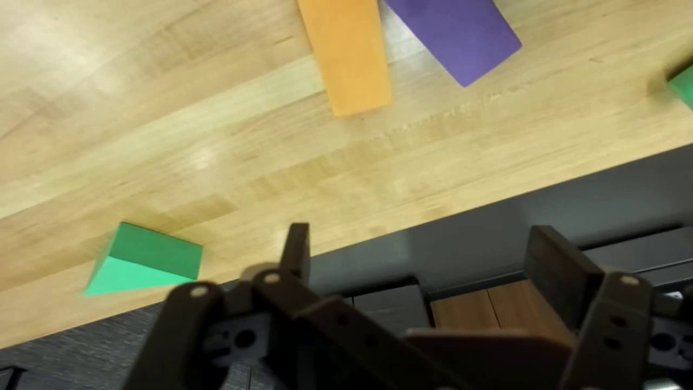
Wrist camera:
**If a vertical line swept across the image from right to left, which would it hit last: the purple block seen at (x=461, y=27) or the green triangular block seen at (x=150, y=259)?
(A) the purple block
(B) the green triangular block**
B

**Treated as a south-up map, would the green triangular block seen at (x=150, y=259) lie to the south of the purple block seen at (x=461, y=27)?
(A) yes
(B) no**
B

**Suppose you skip the purple block seen at (x=461, y=27) except when it is farther from the camera than the green triangular block seen at (x=150, y=259). Do you skip the purple block seen at (x=461, y=27)?
(A) yes
(B) no**
A

**Which side of the purple block seen at (x=461, y=27) needs a block so the green triangular block seen at (x=150, y=259) can't slide sideways into it, left or right, from the camera's view?
(A) right
(B) left**
B

